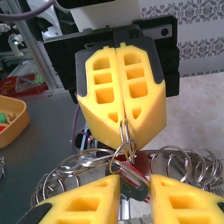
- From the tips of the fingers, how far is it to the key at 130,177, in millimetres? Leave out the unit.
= 5
